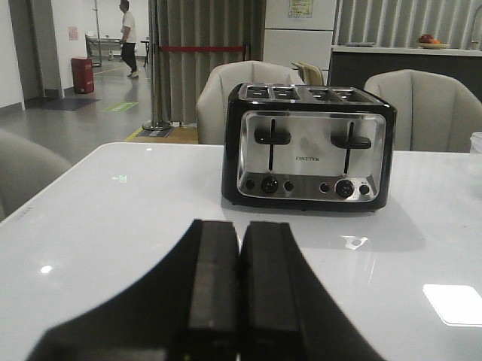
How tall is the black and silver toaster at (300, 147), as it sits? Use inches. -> 6.9
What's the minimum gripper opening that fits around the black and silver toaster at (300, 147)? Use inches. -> 9.9
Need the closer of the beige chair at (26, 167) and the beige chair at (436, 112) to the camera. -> beige chair at (26, 167)
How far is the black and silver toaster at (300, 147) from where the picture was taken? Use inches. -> 22.0
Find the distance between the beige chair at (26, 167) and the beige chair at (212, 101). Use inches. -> 32.4
